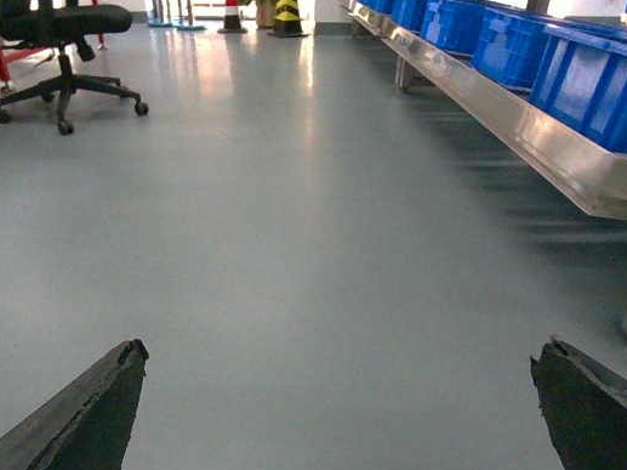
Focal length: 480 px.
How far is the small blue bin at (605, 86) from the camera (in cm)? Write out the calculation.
True size ≈ 17.4 cm
Edge pixels: (599, 144), (611, 39)
Apparent size = √((611 - 599)² + (144 - 39)²) = 106 px
Distance from the camera = focal length · true size / apparent size = 480 · 17.4 / 106 = 78.8 cm
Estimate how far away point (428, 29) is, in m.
1.726
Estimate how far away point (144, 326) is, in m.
0.975
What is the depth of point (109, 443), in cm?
8.7
